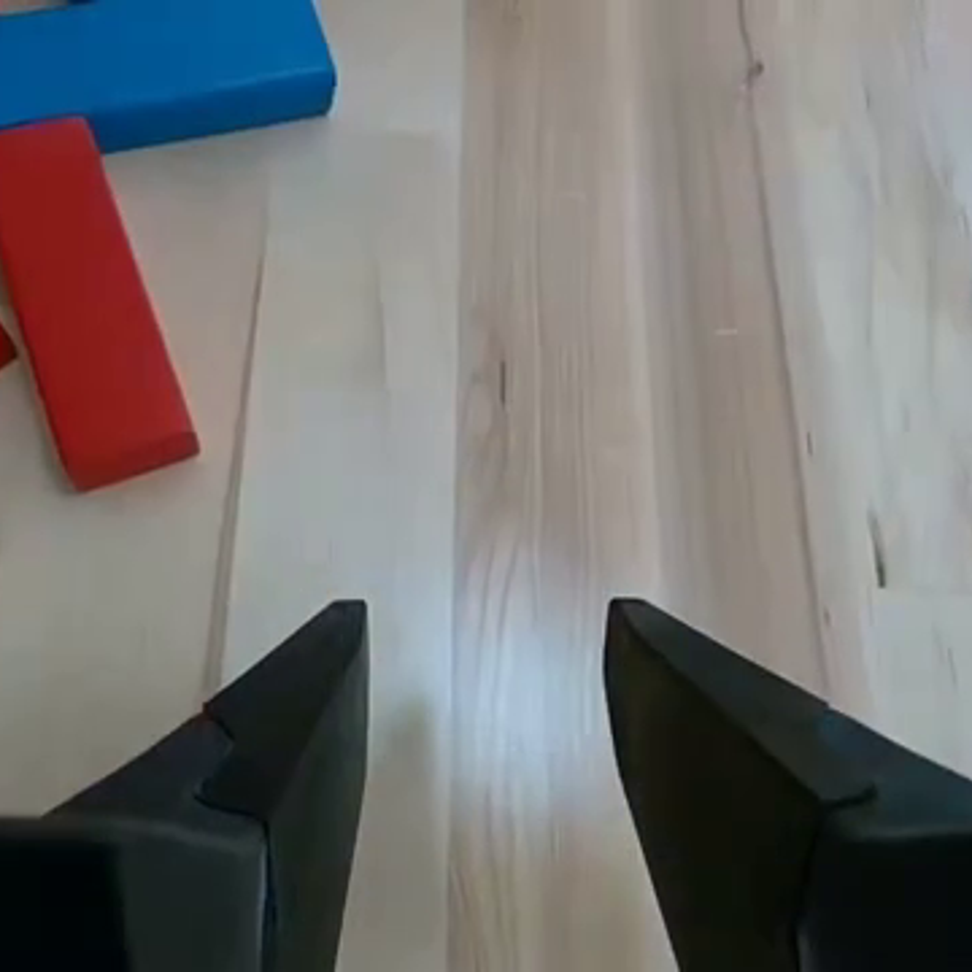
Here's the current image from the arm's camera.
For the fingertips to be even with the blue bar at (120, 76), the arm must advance 10.9 cm.
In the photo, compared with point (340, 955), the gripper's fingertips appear higher.
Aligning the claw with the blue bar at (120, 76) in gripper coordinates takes 7.1 cm left and 7.4 cm up.
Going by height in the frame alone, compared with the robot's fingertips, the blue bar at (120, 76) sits higher.
